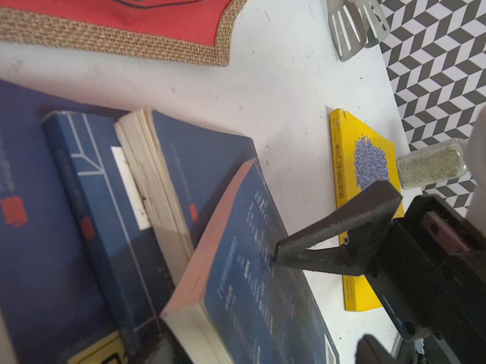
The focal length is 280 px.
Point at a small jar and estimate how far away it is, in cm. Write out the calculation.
Location: (429, 167)
Endpoints: (430, 146), (440, 183)
Apparent size = sqrt((440 - 430)^2 + (183 - 146)^2) = 38 px
Real size ≈ 5.7 cm
Distance from the camera = focal length * real size / apparent size = 280 * 5.7 / 38 = 42.0 cm
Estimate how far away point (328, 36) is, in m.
0.376
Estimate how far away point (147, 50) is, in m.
0.166
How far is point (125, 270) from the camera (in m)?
0.102
